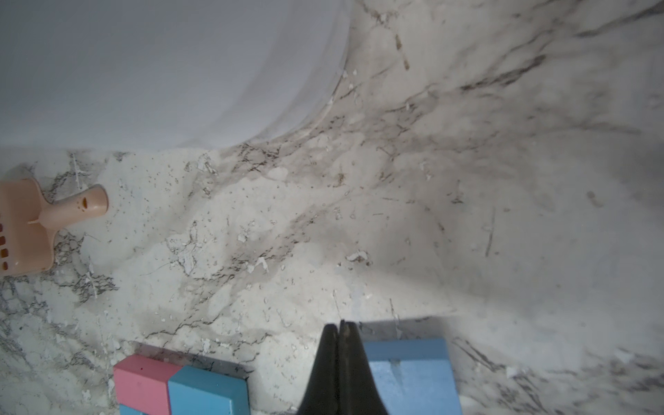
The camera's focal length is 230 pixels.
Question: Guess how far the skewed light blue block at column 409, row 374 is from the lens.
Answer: 105 millimetres

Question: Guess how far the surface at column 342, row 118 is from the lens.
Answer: 120 millimetres

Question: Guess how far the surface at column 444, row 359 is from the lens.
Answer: 100 millimetres

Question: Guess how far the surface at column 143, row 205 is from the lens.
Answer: 176 millimetres

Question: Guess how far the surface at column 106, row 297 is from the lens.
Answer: 202 millimetres

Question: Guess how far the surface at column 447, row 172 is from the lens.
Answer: 106 millimetres

